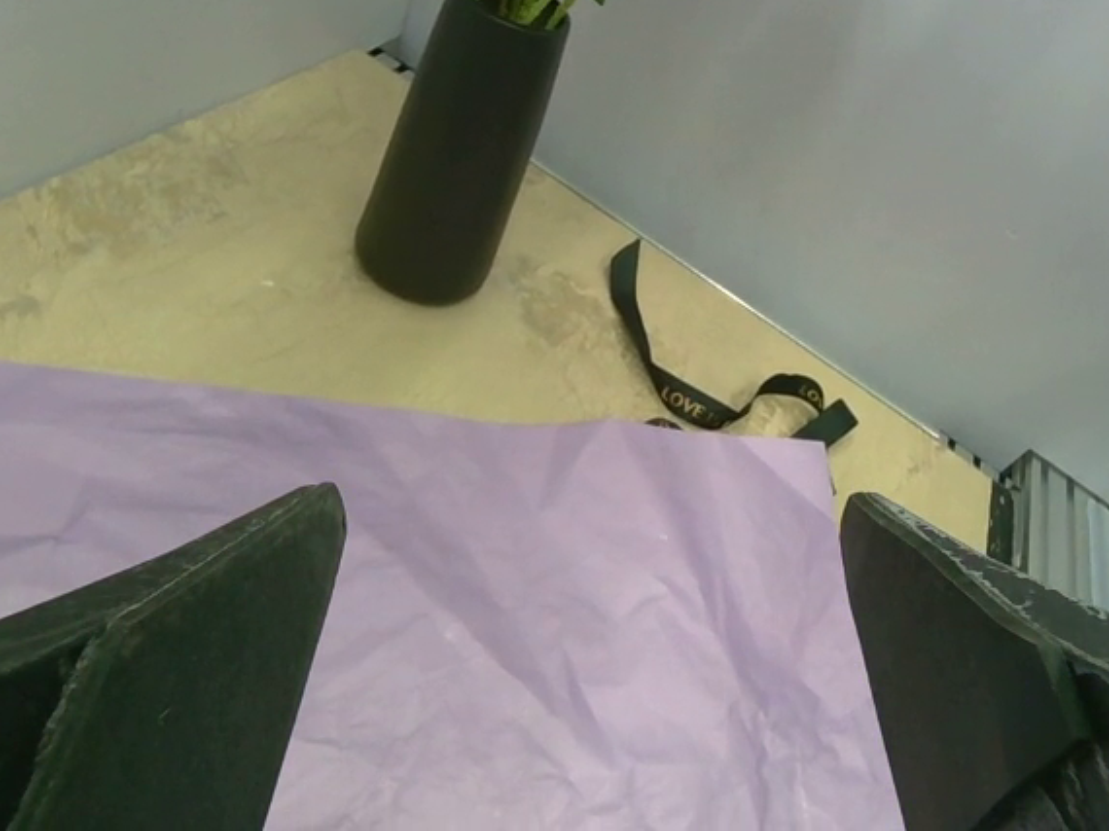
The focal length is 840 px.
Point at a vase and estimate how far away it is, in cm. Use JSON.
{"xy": [479, 92], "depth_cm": 48.7}
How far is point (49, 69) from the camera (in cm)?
48.4
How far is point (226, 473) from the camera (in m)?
0.453
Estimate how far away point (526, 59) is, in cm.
48.0
